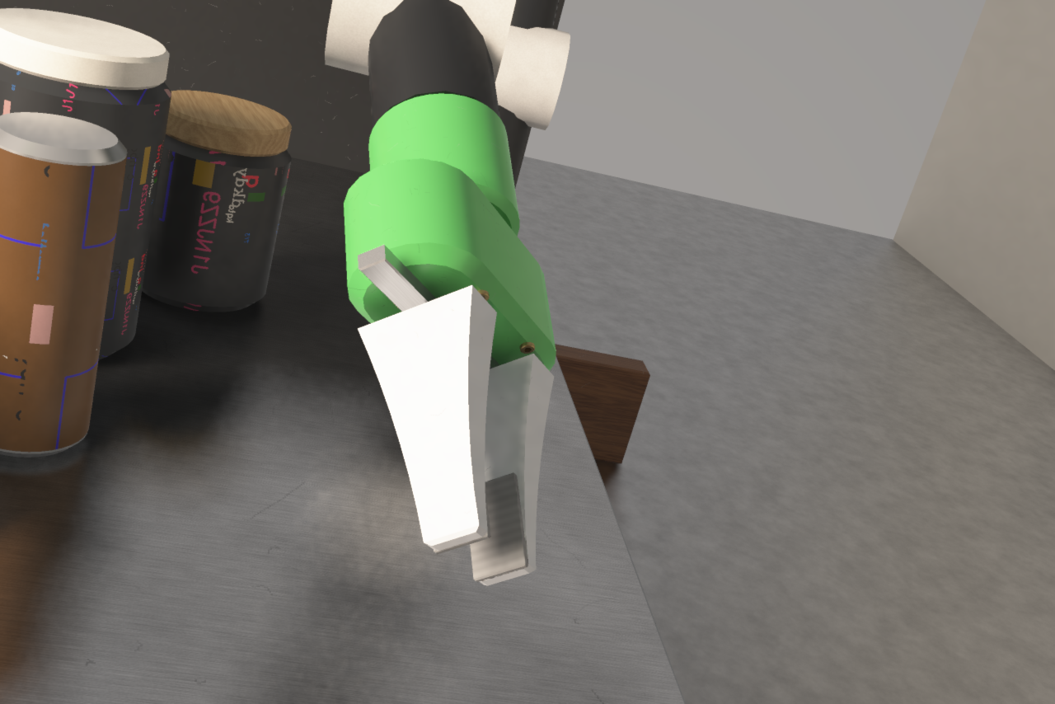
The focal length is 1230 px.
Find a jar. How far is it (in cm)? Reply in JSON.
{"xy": [217, 202], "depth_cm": 66.1}
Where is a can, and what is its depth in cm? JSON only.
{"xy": [53, 274], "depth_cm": 47.6}
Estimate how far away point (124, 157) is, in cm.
48.4
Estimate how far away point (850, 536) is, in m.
2.615
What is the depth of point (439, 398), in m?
0.354
